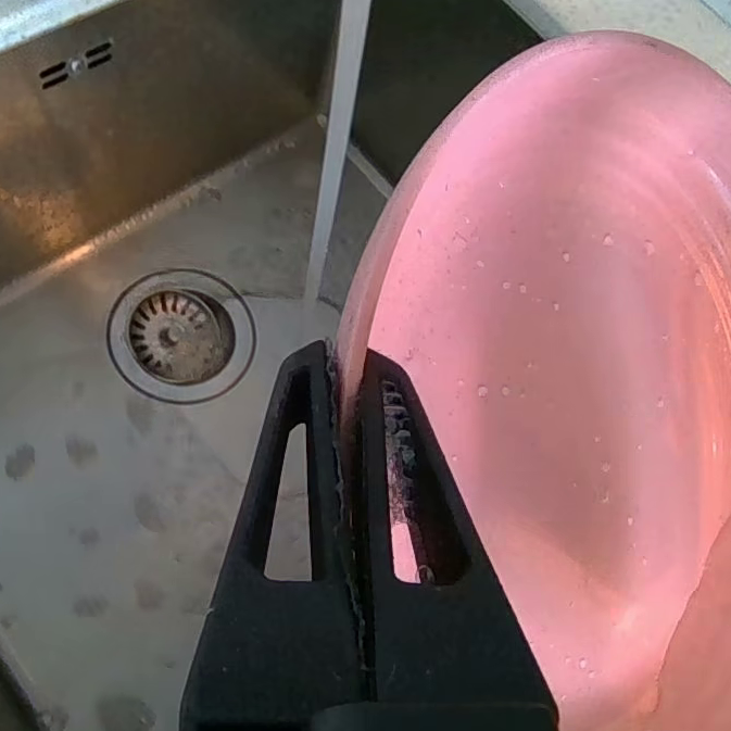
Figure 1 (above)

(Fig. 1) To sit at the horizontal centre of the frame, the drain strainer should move right.
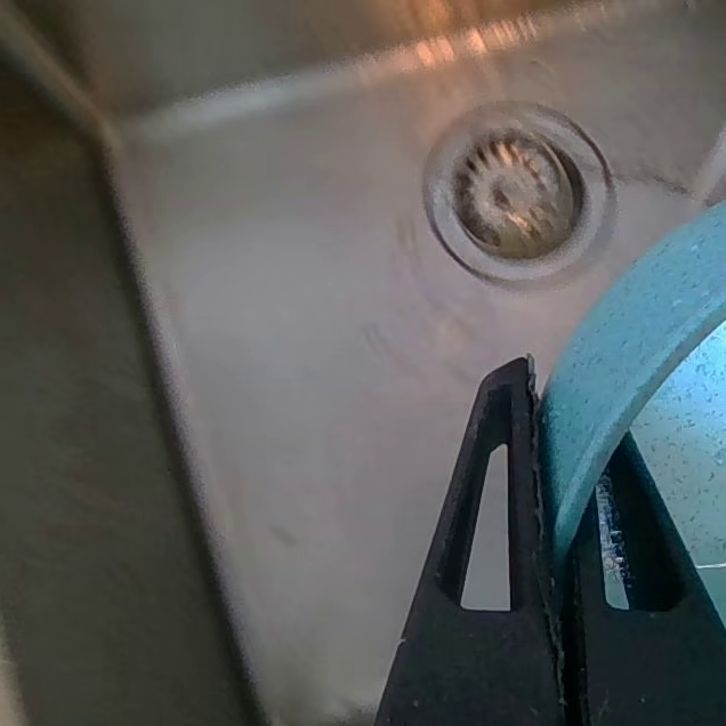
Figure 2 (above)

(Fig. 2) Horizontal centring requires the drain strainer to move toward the left.
